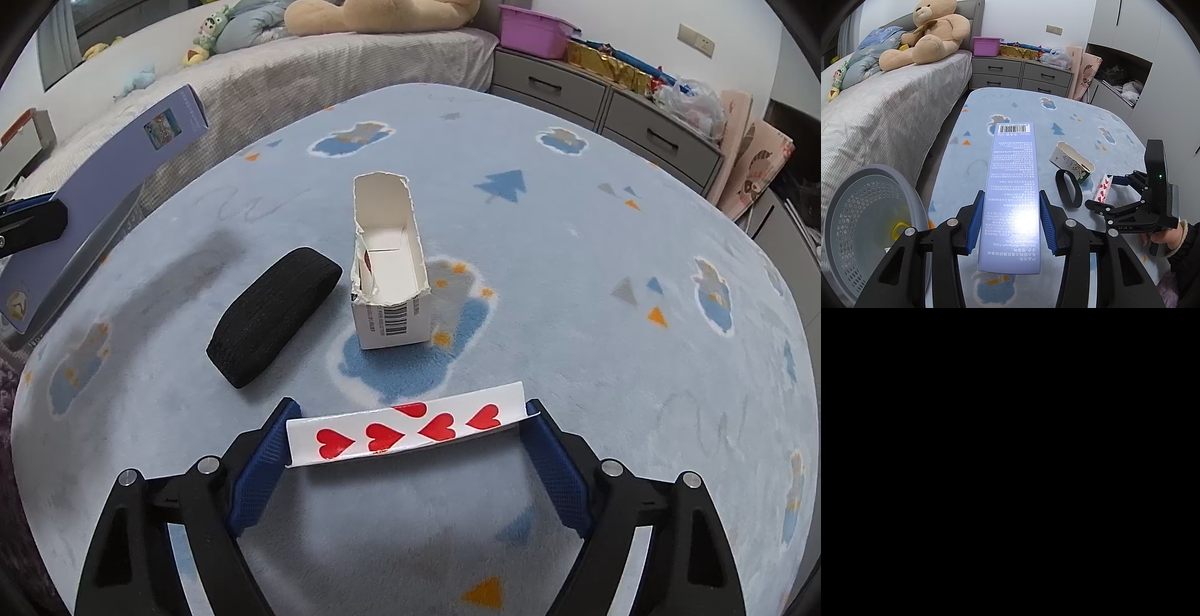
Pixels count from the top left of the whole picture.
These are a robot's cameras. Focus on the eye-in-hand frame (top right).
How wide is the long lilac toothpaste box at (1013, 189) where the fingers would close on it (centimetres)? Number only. 4.2
